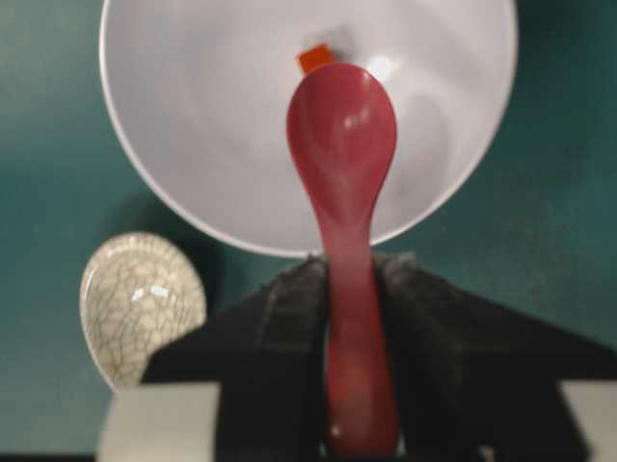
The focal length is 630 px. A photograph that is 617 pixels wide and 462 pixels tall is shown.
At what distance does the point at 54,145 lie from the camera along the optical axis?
12.48 inches

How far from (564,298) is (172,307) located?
0.621 feet

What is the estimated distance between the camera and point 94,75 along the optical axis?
1.012 feet

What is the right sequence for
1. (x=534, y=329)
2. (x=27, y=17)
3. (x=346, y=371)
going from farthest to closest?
1. (x=27, y=17)
2. (x=346, y=371)
3. (x=534, y=329)

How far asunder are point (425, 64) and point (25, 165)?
205 mm

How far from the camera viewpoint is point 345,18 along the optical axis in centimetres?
27.2

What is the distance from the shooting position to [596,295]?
0.951 ft

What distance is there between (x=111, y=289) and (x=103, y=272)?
0.01m

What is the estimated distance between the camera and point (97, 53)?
0.31m

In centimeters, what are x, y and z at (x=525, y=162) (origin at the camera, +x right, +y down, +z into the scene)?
(10.1, -3.6, 28.5)

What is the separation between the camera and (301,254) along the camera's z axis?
0.777 feet

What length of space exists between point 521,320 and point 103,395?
0.943ft

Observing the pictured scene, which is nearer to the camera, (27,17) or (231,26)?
(231,26)

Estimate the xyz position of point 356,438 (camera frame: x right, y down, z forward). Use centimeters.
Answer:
(1.0, 3.9, 12.4)

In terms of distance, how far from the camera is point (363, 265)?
152 mm

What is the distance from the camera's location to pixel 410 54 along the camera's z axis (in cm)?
26.6

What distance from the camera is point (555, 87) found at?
279mm

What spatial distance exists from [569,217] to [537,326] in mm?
214

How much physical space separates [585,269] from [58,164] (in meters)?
0.26

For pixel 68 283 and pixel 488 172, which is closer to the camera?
pixel 488 172

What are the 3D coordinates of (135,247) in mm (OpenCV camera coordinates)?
(-79, 4, 293)

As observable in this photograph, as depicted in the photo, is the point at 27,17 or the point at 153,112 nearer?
the point at 153,112

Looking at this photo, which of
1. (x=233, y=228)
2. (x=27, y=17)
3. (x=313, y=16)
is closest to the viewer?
(x=233, y=228)
